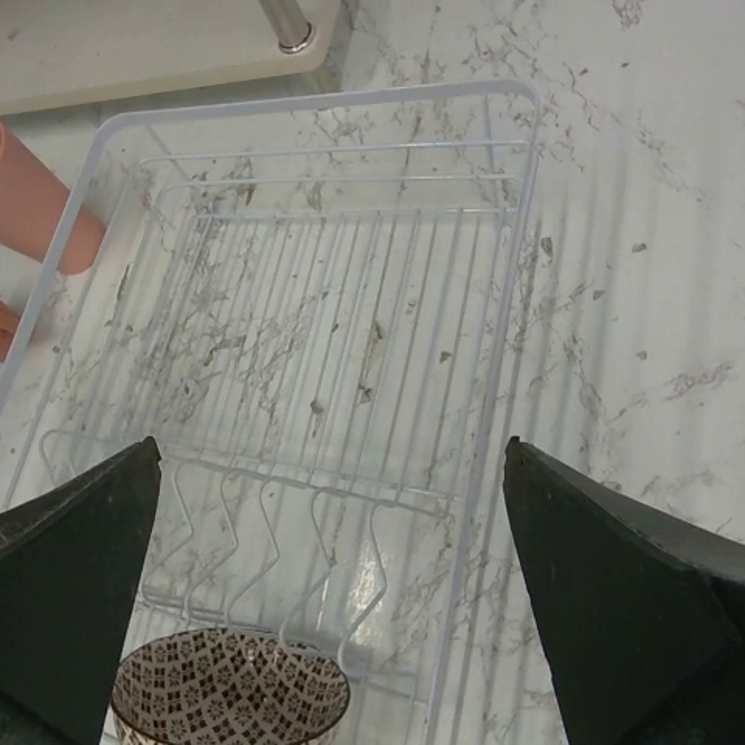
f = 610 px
Which half of the photo would you search to find the pink cup, left or right?
=> left
In a vertically flipped version of this photo, is the pink cup on the left or right?
=> left
